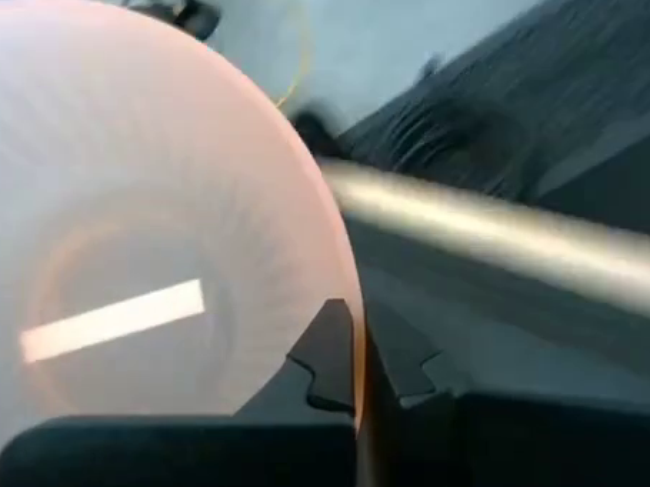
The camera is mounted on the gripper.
The range from the camera to the surface at [516, 297] is 22 cm.
Judging by eye, the surface at [9, 392] is 16 cm from the camera.
Checking the surface at [447, 347] against the surface at [62, 199], the farther from the camera turns out to be the surface at [447, 347].
Out of the surface at [172, 203] and the surface at [355, 202], closest to the camera is the surface at [172, 203].
In this image, the depth of the surface at [83, 334] is roughly 16 cm.
The surface at [516, 297] lies at a distance from the surface at [9, 392] of about 21 cm.
